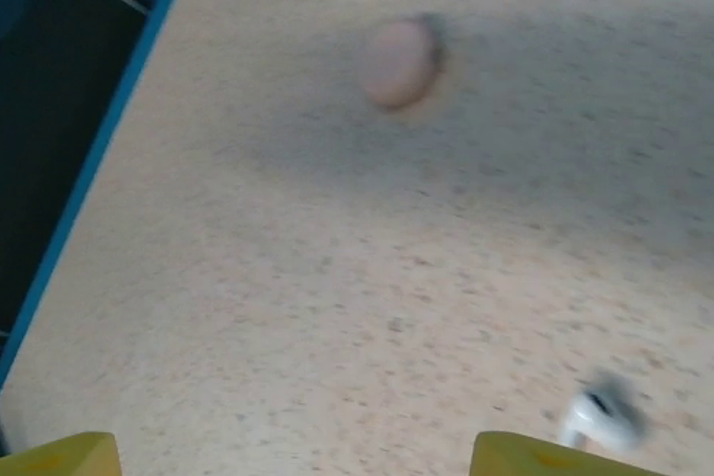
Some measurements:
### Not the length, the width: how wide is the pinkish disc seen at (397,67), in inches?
~1.8 in

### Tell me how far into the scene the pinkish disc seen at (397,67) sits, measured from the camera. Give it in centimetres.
~30.5 cm

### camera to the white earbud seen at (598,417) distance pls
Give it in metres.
~0.188 m

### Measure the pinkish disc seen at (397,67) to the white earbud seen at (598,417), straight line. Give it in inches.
~7.8 in

